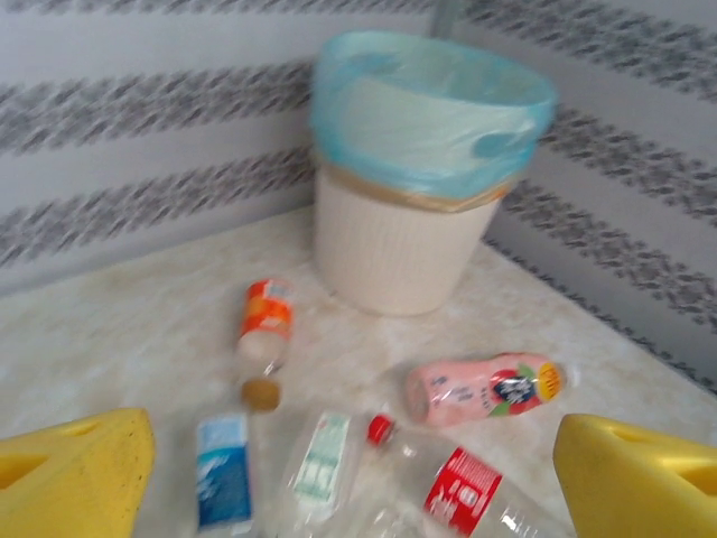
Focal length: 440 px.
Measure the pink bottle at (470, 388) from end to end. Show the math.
True span ≈ 18.5 cm
Edge pixels: (407, 399), (565, 373)
Span in the image = √((565 − 407)² + (399 − 373)²) = 160 px
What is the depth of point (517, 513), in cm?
42.0
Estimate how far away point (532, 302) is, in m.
0.672
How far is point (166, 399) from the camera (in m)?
0.458
